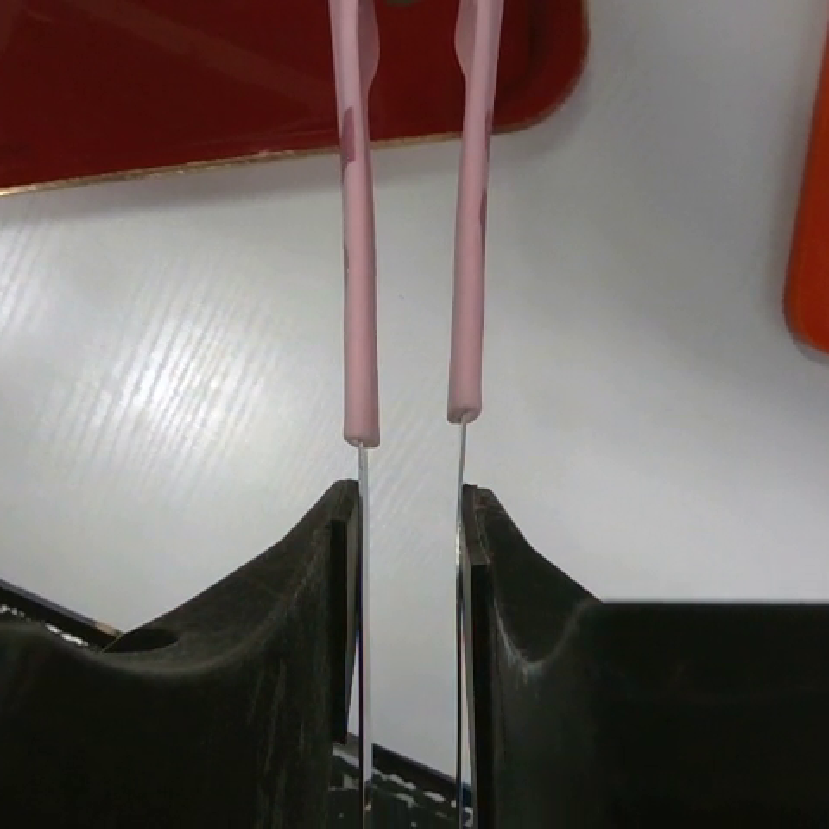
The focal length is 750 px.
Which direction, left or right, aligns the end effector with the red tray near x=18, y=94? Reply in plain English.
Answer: Left, judging by the image.
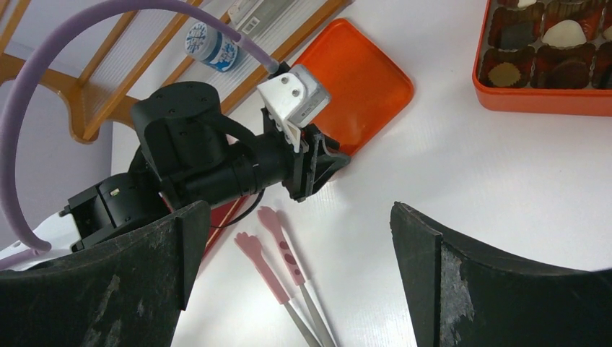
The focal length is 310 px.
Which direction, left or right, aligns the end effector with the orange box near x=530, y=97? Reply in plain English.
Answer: Right, judging by the image.
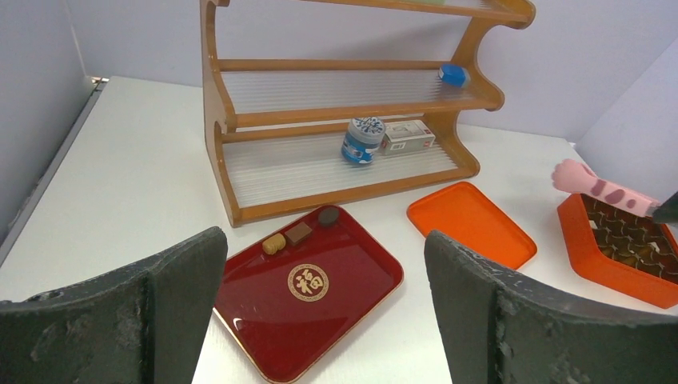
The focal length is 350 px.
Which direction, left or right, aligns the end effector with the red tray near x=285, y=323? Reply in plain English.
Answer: Left, judging by the image.
